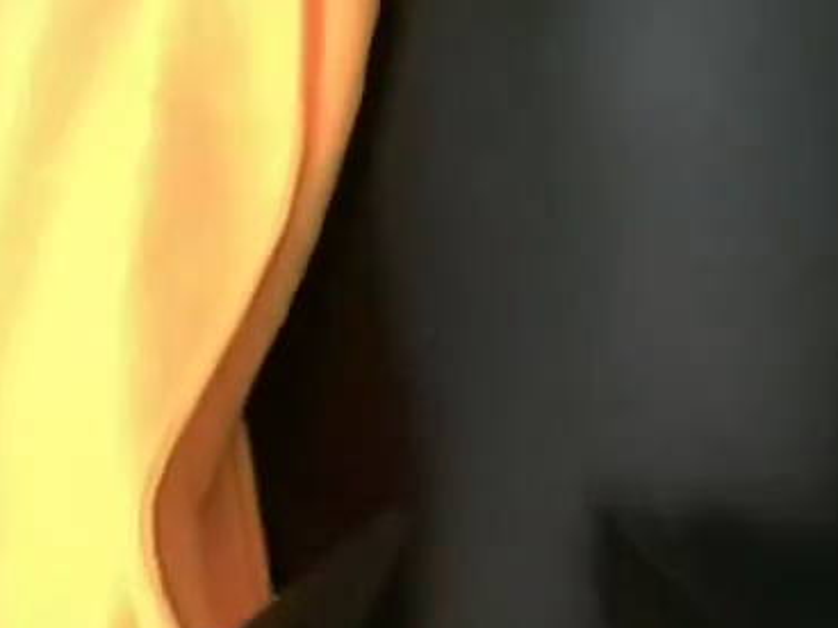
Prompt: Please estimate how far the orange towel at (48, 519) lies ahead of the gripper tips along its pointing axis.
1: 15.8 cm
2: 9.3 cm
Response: 2

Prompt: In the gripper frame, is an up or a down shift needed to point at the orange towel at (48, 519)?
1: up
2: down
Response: 2

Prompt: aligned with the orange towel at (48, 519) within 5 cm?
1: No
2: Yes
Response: 1

